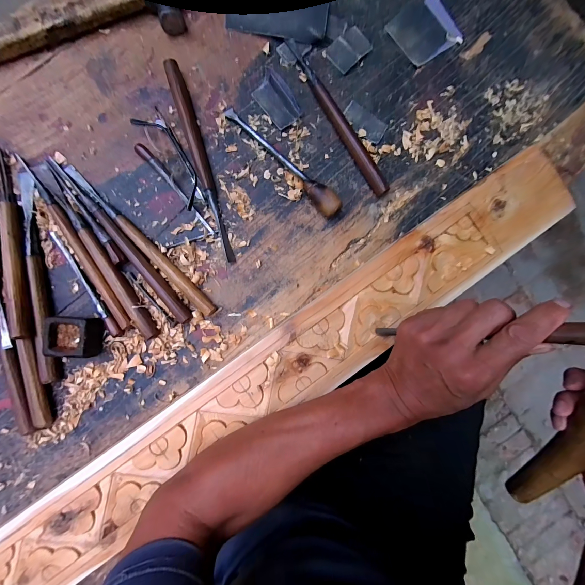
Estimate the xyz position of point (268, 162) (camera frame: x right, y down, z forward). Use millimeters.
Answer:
(-31, -168, 346)

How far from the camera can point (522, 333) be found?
0.200 m

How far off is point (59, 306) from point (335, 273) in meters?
0.346

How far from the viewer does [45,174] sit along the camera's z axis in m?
0.325

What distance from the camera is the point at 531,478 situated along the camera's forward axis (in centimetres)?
31.8

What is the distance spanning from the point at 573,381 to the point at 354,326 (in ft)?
0.729

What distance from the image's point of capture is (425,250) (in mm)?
321

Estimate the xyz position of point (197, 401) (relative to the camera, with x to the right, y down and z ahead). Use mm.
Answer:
(-108, 125, 306)

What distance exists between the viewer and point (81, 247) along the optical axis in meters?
0.319

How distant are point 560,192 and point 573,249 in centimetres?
80.0

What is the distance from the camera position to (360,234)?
35.0cm

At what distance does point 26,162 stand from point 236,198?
25.5cm

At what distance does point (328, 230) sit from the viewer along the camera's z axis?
34.6cm

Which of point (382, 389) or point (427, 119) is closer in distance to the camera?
point (382, 389)

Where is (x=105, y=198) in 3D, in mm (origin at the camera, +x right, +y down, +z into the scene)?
(-230, -116, 330)

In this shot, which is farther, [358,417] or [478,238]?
[478,238]

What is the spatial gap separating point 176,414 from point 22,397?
179 mm

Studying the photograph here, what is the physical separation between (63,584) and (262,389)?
302 millimetres

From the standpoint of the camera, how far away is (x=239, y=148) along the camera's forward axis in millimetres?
345

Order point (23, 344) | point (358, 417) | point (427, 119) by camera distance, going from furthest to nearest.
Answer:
point (427, 119) → point (23, 344) → point (358, 417)

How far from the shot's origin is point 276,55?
13.72 inches

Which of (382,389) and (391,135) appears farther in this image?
(391,135)

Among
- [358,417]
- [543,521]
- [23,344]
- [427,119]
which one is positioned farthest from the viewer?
[543,521]
